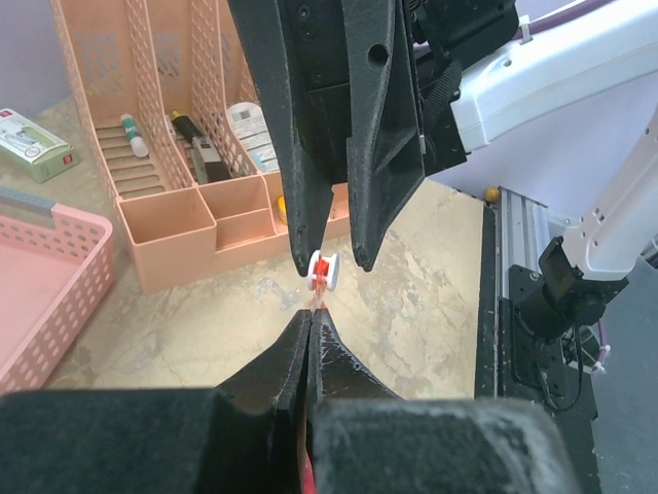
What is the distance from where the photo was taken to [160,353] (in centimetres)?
41.1

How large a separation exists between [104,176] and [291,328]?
454mm

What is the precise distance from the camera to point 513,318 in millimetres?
551

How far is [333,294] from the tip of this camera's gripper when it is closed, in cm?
36.7

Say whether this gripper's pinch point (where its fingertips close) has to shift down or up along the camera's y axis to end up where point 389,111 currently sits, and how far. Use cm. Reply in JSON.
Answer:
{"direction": "up", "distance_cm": 8.6}

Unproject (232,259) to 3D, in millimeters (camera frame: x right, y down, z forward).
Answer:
(-123, 11, 484)

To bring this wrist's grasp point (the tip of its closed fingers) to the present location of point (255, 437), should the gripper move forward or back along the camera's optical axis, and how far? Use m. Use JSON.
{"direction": "back", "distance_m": 0.103}

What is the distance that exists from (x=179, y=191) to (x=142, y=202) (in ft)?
0.130

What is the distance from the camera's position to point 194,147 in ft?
1.862

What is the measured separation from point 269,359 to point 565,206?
80.6 cm

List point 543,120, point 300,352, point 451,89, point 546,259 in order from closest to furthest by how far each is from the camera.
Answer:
point 300,352 < point 451,89 < point 546,259 < point 543,120

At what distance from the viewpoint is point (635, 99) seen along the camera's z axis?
596mm

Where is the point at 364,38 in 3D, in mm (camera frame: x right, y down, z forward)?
(11, -79, 148)

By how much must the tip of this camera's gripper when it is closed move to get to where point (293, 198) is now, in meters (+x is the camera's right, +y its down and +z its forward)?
(-0.007, -0.044, 0.003)

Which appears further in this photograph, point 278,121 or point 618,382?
point 618,382

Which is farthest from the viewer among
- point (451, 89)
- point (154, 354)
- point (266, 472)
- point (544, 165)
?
point (544, 165)

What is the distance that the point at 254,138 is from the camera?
1.949 ft

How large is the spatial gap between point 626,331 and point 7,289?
2.651 feet

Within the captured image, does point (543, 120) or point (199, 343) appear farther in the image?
point (543, 120)

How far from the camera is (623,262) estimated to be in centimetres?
41.6

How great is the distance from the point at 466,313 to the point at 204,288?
0.348 m

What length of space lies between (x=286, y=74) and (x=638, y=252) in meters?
0.424

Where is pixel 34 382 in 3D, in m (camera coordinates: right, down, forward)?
(-0.262, 0.115, 0.345)

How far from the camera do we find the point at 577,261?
0.439 m

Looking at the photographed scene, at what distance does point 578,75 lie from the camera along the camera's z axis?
0.258 metres

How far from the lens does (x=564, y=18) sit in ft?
0.841

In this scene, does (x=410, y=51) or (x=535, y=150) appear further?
(x=535, y=150)
